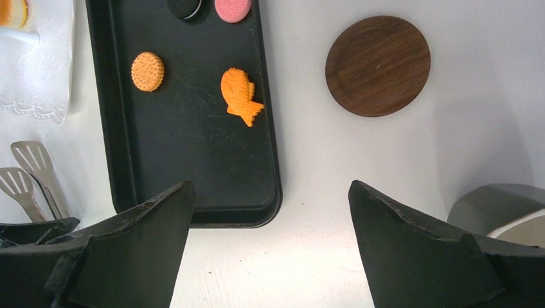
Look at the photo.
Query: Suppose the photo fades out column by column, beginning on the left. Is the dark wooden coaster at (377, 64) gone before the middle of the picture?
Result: no
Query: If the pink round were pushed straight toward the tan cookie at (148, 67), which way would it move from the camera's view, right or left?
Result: left
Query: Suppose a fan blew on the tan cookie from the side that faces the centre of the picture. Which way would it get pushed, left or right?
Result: left
